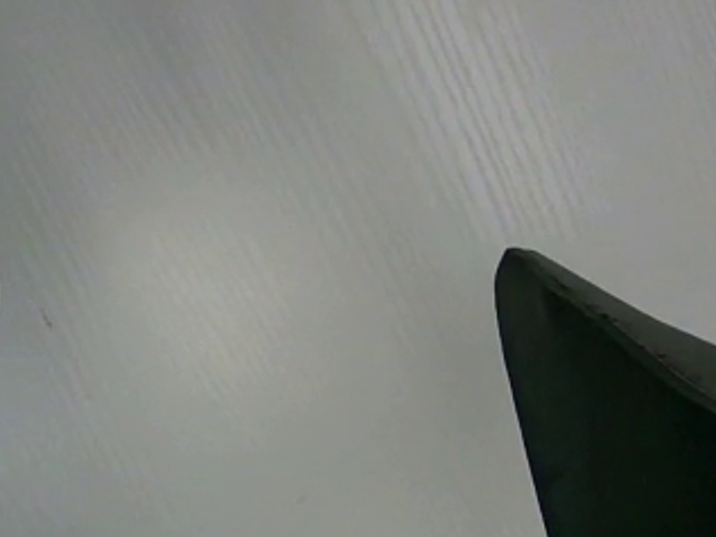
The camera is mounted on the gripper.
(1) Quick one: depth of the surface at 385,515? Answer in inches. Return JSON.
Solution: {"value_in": 13.8}
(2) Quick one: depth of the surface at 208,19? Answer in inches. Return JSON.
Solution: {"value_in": 11.0}
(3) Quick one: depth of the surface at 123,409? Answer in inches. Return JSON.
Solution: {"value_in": 12.2}
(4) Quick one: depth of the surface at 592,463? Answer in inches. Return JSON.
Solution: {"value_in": 4.6}
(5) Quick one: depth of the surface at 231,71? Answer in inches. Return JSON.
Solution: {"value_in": 11.3}
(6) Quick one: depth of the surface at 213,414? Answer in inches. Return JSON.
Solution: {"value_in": 12.6}
